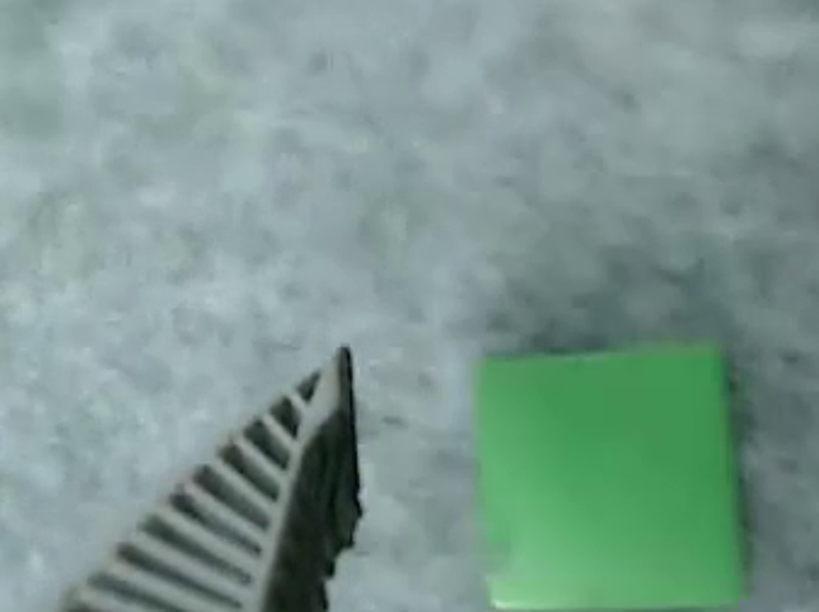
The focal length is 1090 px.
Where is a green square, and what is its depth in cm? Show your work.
Pixel: (608, 474)
Edges: (477, 483), (741, 474)
Size in the image = sqrt((741 - 477)**2 + (483 - 474)**2) = 264 px
True size ~ 3.6 cm
Depth = focal length * true size / size in the image = 1090 * 3.6 / 264 = 14.9 cm
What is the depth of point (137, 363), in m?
0.174
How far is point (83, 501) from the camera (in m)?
0.173
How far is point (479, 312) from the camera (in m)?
0.165
